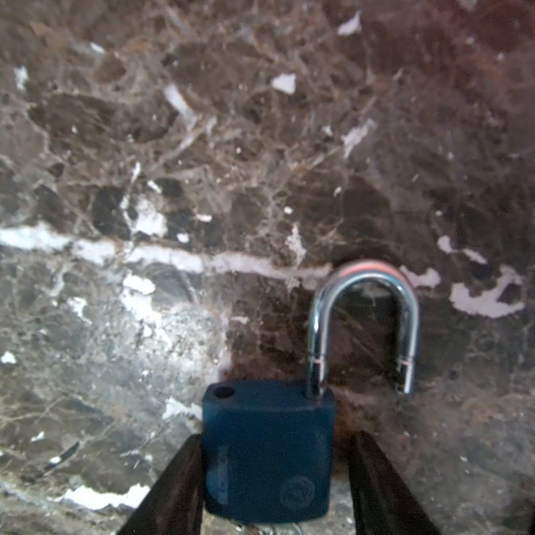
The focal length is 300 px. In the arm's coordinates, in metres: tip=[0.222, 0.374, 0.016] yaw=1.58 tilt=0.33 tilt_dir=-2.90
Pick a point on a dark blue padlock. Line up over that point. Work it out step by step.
Dark blue padlock: pixel (264, 462)
Where the gripper would land: (272, 449)
Offset right in the picture ≈ -0.001 m
Offset up in the picture ≈ 0.005 m (measured parallel to the ground, though from here the point appears below the landing spot)
Picture right, in the arm's axes = (cos(yaw), sin(yaw)) = (cos(1.58), sin(1.58)) = (-0.009, 1.000)
Picture up, in the arm's axes = (-sin(yaw), cos(yaw)) = (-1.000, -0.009)
Move = offset right × picture right + offset up × picture up = -0.001 × (-0.009, 1.000) + 0.005 × (-1.000, -0.009) = (-0.005, -0.001) m
New position = tip + move = (0.222, 0.374) + (-0.005, -0.001) = (0.217, 0.373) m
Distance to move = √((-0.005)² + (-0.001)²) = 0.005 m
Lined up before moving (within 0.02 m)? 0.005 < 0.02, so yes
